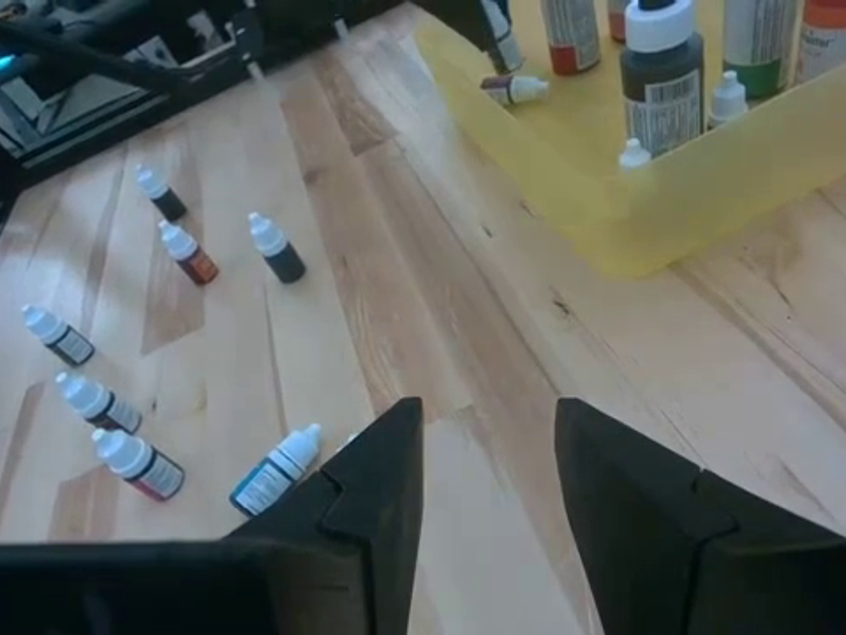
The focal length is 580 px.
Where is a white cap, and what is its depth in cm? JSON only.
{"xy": [663, 27], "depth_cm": 23.6}
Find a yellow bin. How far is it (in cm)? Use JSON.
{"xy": [638, 217], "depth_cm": 22.8}
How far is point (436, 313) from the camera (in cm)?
30.1
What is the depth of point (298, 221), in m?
0.41
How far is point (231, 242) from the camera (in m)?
0.42
